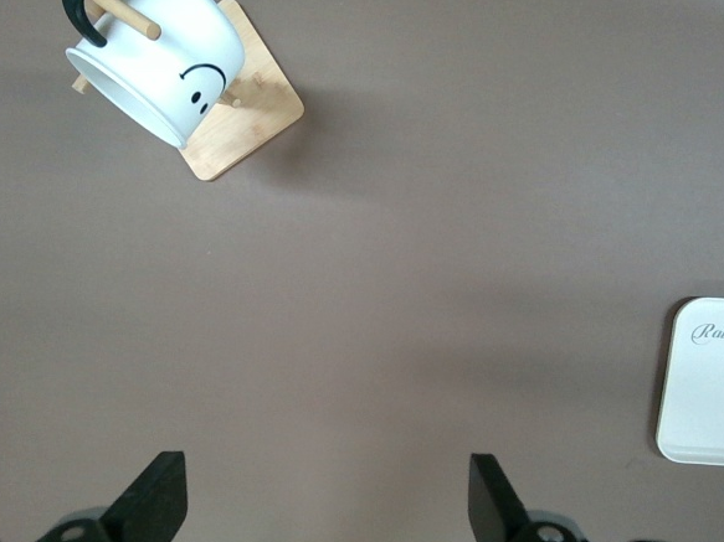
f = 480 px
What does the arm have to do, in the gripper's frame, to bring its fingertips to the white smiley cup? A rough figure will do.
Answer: Left by 12 cm, up by 19 cm and forward by 18 cm
